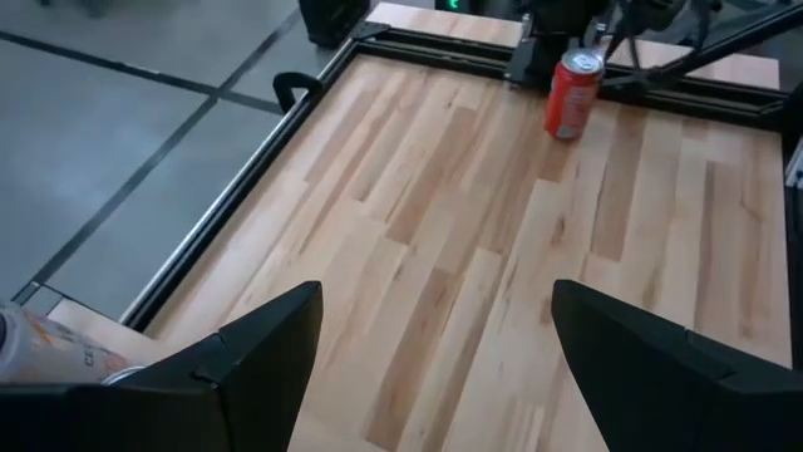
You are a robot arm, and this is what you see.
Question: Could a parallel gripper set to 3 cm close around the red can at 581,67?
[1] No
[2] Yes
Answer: [1]

